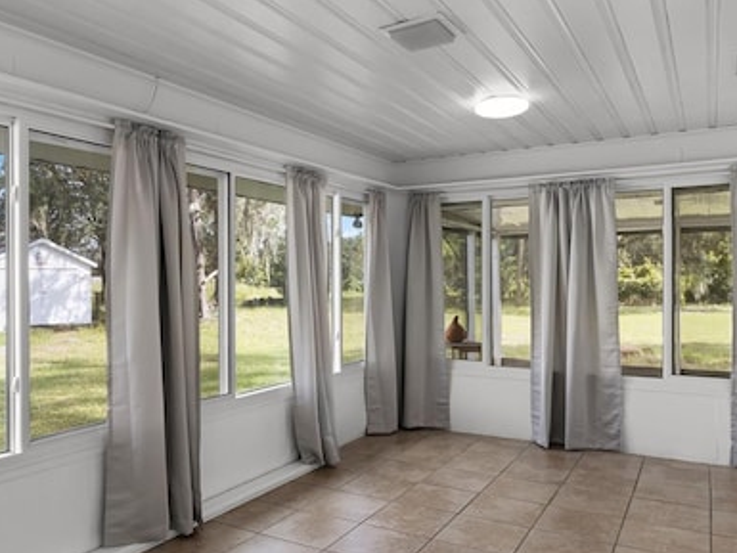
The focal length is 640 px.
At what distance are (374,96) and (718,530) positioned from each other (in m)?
3.18

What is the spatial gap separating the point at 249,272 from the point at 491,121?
2021 millimetres

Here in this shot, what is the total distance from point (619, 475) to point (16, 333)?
4.08m

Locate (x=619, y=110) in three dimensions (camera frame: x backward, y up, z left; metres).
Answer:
(-4.45, 1.11, -1.66)

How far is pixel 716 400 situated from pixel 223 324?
3760 mm

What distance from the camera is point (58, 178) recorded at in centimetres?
307

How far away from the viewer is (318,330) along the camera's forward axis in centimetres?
474

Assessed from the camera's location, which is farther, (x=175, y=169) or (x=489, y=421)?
(x=489, y=421)

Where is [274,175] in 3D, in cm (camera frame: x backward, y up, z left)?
(-459, 73, 69)

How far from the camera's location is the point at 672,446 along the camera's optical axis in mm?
5167

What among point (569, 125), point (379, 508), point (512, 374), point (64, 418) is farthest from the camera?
point (512, 374)

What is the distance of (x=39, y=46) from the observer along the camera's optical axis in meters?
2.79

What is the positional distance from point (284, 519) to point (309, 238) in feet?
6.58

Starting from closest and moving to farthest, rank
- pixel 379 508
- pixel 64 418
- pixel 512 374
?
pixel 64 418
pixel 379 508
pixel 512 374

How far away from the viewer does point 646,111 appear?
452 centimetres

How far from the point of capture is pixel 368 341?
566 centimetres

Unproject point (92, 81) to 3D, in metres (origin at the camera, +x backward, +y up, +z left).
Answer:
(-3.05, 0.96, 1.36)

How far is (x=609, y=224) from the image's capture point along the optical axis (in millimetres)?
5308

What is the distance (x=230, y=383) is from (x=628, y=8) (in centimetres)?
304

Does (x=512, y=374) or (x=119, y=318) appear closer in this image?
(x=119, y=318)

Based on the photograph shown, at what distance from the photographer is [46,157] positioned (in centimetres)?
302

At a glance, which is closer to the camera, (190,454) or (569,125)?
(190,454)

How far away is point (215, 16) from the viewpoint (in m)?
2.64
